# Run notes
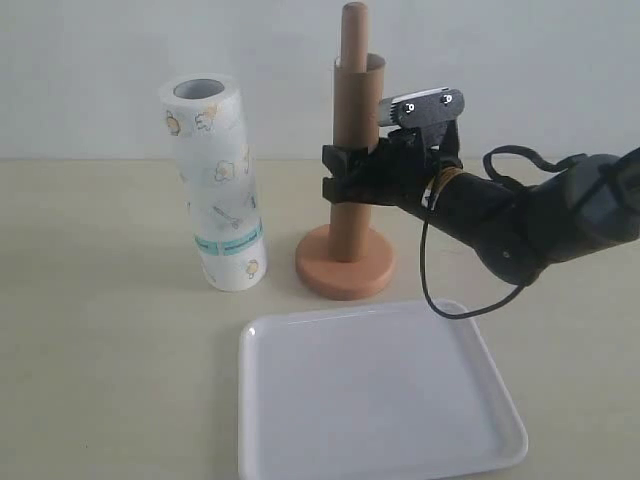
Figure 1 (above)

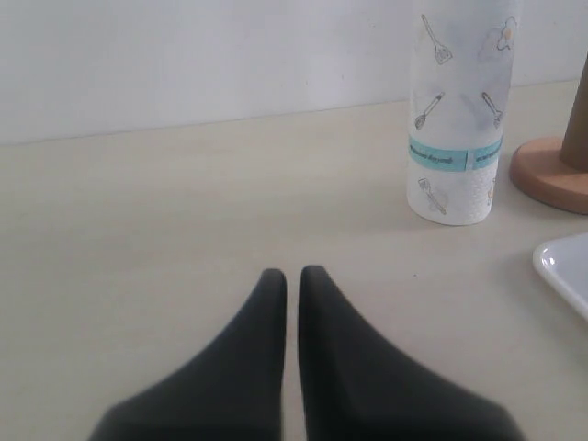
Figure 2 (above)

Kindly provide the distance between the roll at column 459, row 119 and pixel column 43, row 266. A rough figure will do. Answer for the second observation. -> 383 mm.
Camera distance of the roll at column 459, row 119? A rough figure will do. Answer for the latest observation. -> 367 mm.
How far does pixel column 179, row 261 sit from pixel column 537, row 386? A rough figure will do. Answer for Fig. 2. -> 286 mm.
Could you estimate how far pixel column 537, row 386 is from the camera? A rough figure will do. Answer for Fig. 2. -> 280 mm.
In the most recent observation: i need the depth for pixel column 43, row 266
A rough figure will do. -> 411 mm.
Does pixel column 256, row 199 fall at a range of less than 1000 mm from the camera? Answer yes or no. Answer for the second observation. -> Yes.
